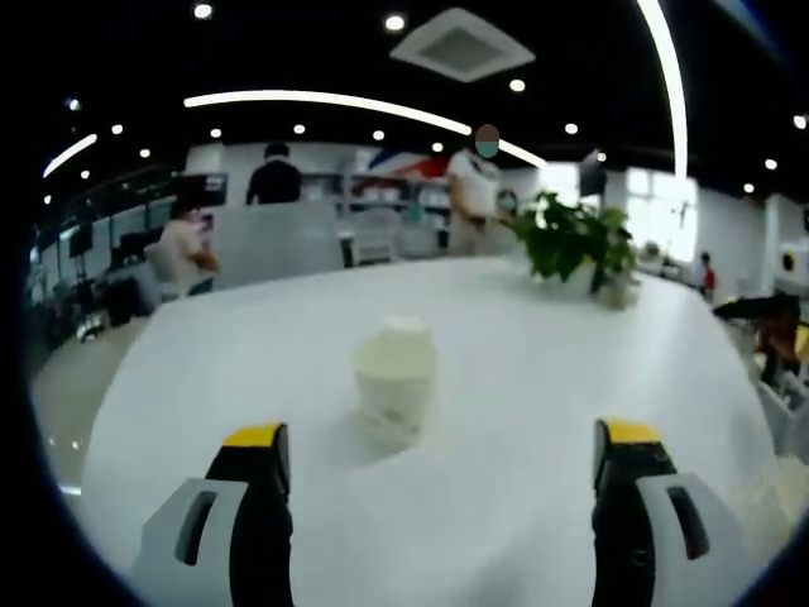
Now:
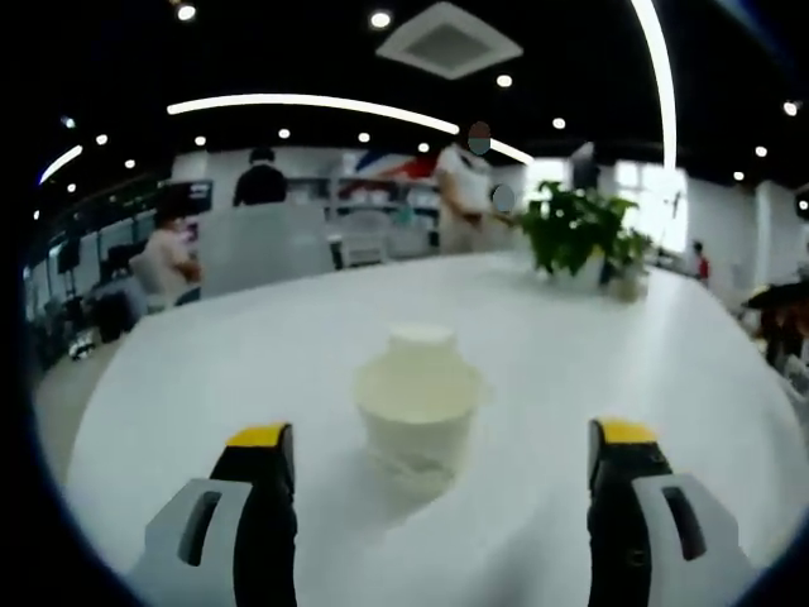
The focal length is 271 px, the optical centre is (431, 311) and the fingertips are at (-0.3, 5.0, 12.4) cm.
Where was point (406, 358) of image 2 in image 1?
[397, 343]
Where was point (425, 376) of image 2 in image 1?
[409, 355]
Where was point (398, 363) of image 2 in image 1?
[387, 347]
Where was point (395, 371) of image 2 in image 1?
[384, 353]
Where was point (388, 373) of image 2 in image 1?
[379, 355]
